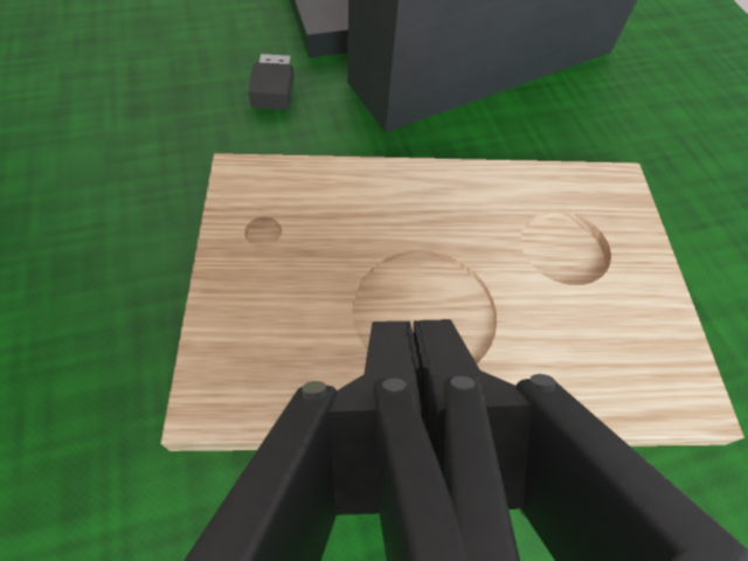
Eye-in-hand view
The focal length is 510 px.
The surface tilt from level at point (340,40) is 90 deg.
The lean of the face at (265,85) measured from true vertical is 88 deg.
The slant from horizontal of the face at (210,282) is 0 deg.
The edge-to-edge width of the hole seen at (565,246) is 3 cm.
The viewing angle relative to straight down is 31 deg.
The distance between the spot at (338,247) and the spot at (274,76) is 10 cm.
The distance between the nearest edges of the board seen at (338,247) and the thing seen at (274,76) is 4 cm.
